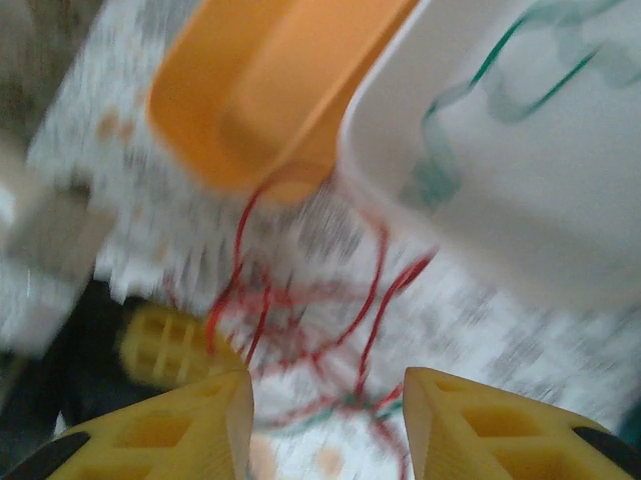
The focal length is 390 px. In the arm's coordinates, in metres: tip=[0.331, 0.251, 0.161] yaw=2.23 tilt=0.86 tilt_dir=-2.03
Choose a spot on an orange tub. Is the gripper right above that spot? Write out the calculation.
Orange tub: at (256, 82)
Spot straight below the gripper: (444, 373)
Gap right in the image ≈ -0.132 m
Gap up in the image ≈ 0.241 m
Image right, in the arm's axes = (cos(yaw), sin(yaw)) = (cos(2.23), sin(2.23)) = (-0.612, 0.790)
Image up, in the arm's axes = (-sin(yaw), cos(yaw)) = (-0.790, -0.612)
Move = gap right · image right + gap up · image up = -0.132 · (-0.612, 0.790) + 0.241 · (-0.790, -0.612) = (-0.110, -0.252) m
Target = tip + move = (0.331, 0.251) + (-0.110, -0.252) = (0.221, -0.001) m
Length of the move = √((-0.110)² + (-0.252)²) = 0.275 m
Lined up (within 0.02 m)? 0.275 ≥ 0.02, so no
